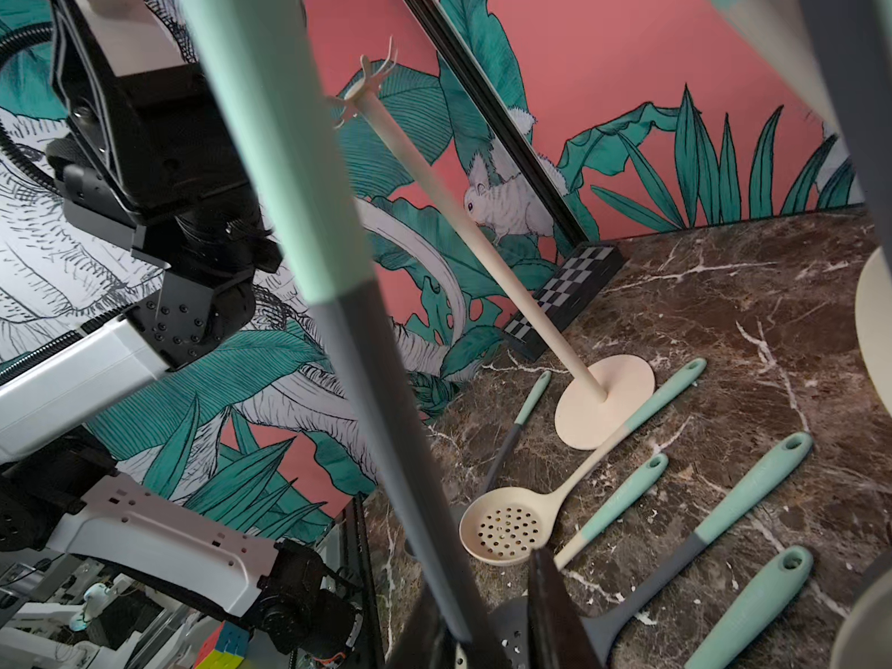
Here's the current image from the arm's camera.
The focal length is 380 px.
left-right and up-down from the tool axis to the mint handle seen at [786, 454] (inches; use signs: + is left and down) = (-9, 4)
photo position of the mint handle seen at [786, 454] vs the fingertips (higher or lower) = higher
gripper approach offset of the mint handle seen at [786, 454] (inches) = 7
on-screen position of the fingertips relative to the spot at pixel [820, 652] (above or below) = above
